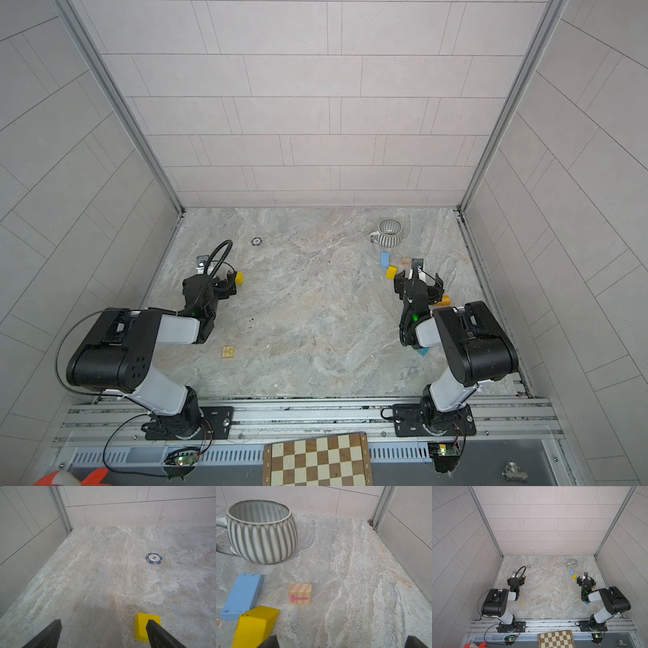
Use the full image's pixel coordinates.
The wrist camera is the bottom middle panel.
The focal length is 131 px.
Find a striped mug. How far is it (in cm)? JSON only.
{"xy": [261, 534], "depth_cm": 18.2}
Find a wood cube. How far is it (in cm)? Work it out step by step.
Location: (300, 594)
Endpoints: (288, 594), (311, 594)
Size in pixels = 311 - 288 = 23 px
Actual size: about 3.0 cm
Depth = focal length * actual size / size in pixels = 131 * 3.0 / 23 = 17.1 cm
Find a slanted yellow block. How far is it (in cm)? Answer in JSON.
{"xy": [251, 631], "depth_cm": 14.0}
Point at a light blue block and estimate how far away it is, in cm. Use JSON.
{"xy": [242, 596], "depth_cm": 17.0}
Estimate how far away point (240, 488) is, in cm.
34.0
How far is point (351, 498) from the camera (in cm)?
43.3
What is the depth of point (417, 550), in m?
0.358
